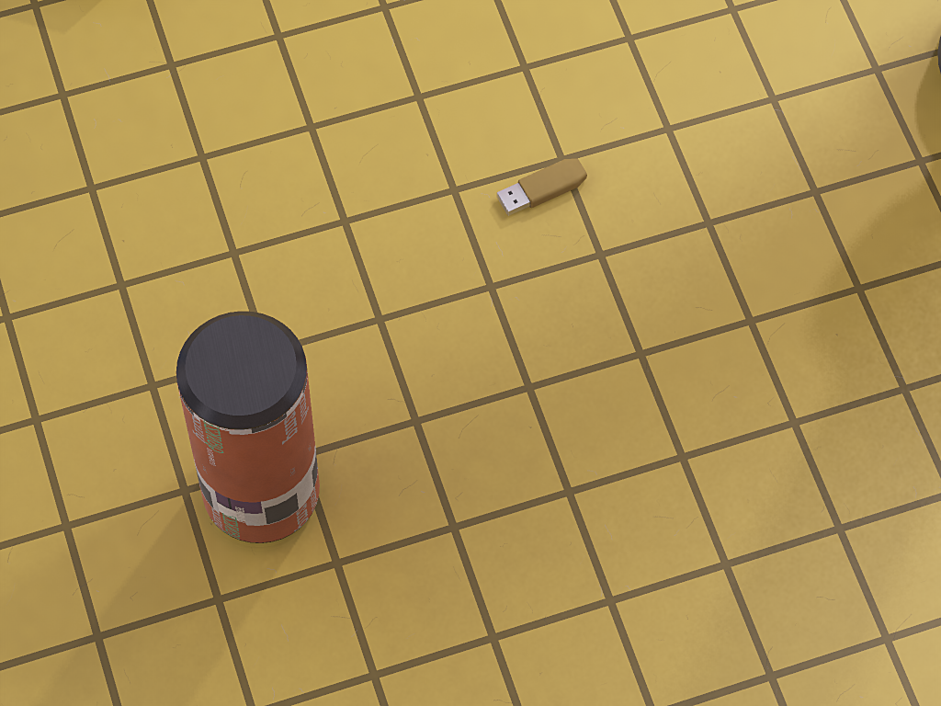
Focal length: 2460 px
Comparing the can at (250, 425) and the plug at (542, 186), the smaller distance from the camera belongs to the can.
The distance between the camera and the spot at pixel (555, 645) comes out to 1.087 m.
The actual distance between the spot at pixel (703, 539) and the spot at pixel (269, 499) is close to 0.199 m.
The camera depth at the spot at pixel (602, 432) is 1.132 m.
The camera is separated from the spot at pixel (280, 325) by 1.006 m.
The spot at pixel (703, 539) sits 1.110 m from the camera.
